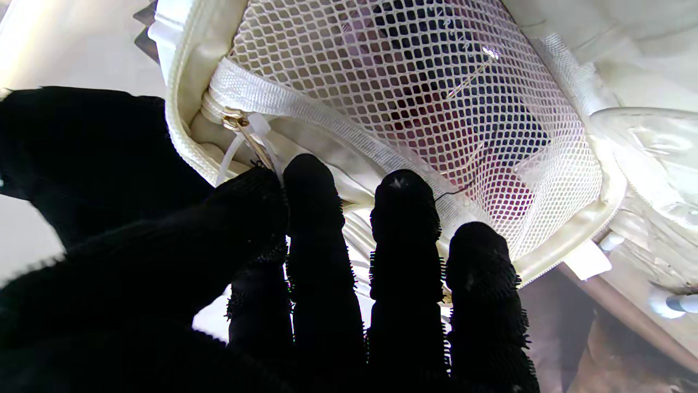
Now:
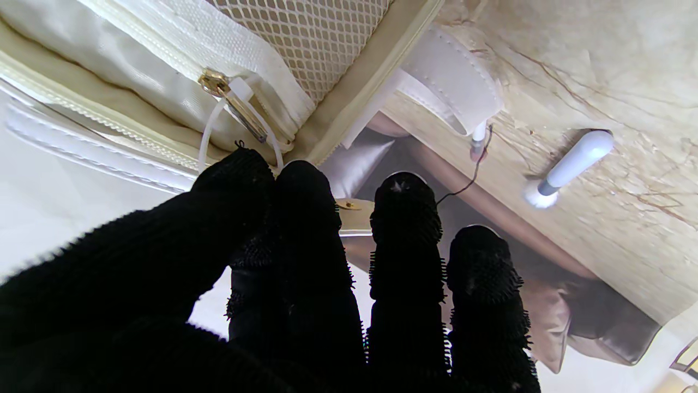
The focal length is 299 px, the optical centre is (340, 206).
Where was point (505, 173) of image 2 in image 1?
[625, 271]
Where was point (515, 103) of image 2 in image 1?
[659, 248]
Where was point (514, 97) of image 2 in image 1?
[660, 246]
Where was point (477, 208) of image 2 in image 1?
[583, 287]
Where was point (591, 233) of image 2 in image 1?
out of view
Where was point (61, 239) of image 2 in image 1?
hidden
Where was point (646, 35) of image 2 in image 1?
out of view
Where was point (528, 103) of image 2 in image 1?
[674, 254]
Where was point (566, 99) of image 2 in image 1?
out of view
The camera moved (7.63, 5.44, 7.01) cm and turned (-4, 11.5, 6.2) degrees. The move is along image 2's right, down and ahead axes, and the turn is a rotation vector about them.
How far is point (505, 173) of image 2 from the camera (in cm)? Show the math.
In image 1: (625, 271)
Lens distortion: small
Corrected for the turn = (625, 271) rotated by (4, -11.5, -6.2) degrees = (529, 218)
Disparity in y = 218 - 173 = 45 px
Pixels from centre = 218 - 206 = 12 px
Depth = (focal length · move down - pixels from centre · move ahead) / disparity = (299 · 5.44 - 12 · 7.01) / 45 = (1626.56 - 84.12) / 45 = 1542.44 / 45 = 34.3 cm
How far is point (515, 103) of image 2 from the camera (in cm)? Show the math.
In image 1: (659, 248)
Lens distortion: small
Corrected for the turn = (659, 248) rotated by (4, -11.5, -6.2) degrees = (553, 196)
Disparity in y = 196 - 103 = 93 px
Pixels from centre = 196 - 206 = -10 px
Depth = (focal length · move down - pixels from centre · move ahead) / disparity = (299 · 5.44 - (-10) · 7.01) / 93 = (1626.56 - (-70.1)) / 93 = 1696.66 / 93 = 18.2 cm
